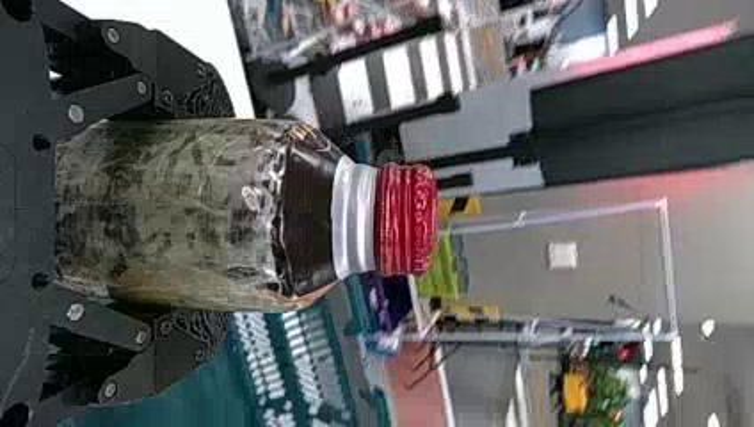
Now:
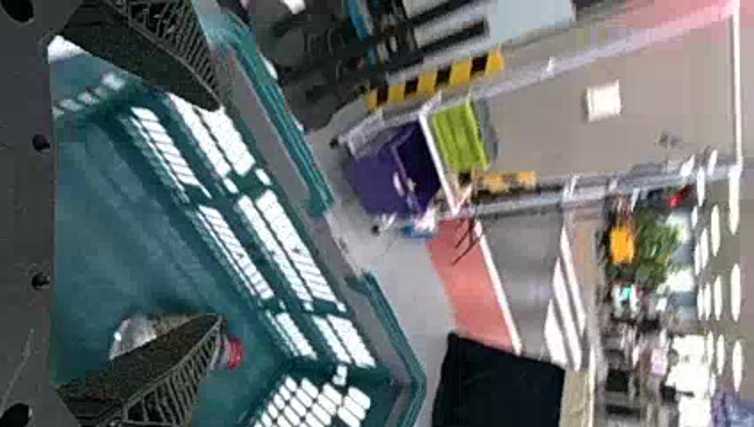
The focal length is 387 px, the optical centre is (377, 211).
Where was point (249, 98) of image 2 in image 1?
hidden
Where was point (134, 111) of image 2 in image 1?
hidden
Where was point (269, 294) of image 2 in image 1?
[278, 395]
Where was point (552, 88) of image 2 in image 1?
[519, 236]
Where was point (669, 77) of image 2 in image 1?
[616, 246]
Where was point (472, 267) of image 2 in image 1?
[427, 394]
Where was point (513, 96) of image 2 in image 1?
[486, 237]
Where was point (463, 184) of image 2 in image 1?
[433, 309]
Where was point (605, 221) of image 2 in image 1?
[559, 365]
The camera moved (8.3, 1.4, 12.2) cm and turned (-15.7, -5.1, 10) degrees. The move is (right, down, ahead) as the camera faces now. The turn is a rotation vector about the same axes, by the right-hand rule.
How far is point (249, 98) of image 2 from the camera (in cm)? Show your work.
Match in image 1: hidden, so can't triangulate
Estimated depth: about 31.5 cm
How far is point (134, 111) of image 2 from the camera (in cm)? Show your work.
Match in image 1: hidden, so can't triangulate
Estimated depth: about 40.2 cm
